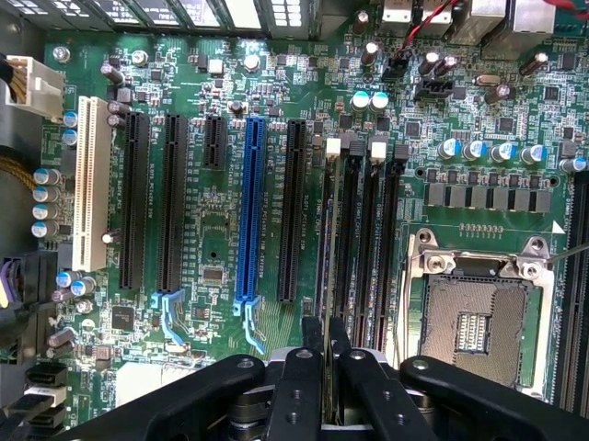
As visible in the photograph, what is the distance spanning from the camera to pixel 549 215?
7.10 inches

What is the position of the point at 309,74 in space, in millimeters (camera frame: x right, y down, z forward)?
(8, -76, 184)

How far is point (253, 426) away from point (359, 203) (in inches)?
4.57

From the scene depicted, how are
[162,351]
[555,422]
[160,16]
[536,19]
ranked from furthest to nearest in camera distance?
[162,351] > [160,16] > [536,19] > [555,422]

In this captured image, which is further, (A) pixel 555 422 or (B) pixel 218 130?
(B) pixel 218 130

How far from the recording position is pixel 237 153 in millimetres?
187

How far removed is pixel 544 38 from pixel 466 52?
0.111 ft

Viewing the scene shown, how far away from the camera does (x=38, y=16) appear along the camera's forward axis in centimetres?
17.7

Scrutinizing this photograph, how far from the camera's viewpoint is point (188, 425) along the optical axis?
84 millimetres

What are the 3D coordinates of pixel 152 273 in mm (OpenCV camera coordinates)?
(-75, 26, 191)

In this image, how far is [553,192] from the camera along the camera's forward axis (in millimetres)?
180

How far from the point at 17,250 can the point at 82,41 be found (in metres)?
0.11

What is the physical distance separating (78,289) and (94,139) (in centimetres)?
7.8

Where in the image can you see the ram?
[327,377]

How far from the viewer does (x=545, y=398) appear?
7.24 inches

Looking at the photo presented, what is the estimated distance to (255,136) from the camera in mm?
179

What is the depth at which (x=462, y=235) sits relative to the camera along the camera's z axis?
183 millimetres
